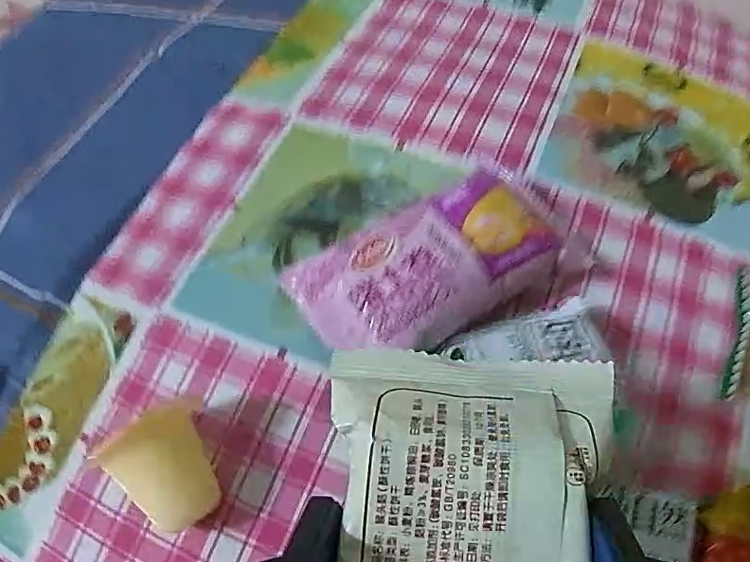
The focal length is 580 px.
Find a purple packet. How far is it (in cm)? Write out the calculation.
Position in the image: (423, 272)
Edges: (315, 330), (552, 211)
Apparent size = √((552 - 315)² + (330 - 211)²) = 265 px
Real size ≈ 10.0 cm
Depth = focal length · real size / apparent size = 580 · 10.0 / 265 = 21.9 cm
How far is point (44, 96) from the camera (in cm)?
28.3
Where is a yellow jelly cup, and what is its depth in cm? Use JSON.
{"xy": [163, 471], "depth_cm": 16.7}
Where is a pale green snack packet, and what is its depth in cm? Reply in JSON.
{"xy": [471, 547], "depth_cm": 10.8}
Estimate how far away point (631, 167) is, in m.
0.266
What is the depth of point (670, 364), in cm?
22.8
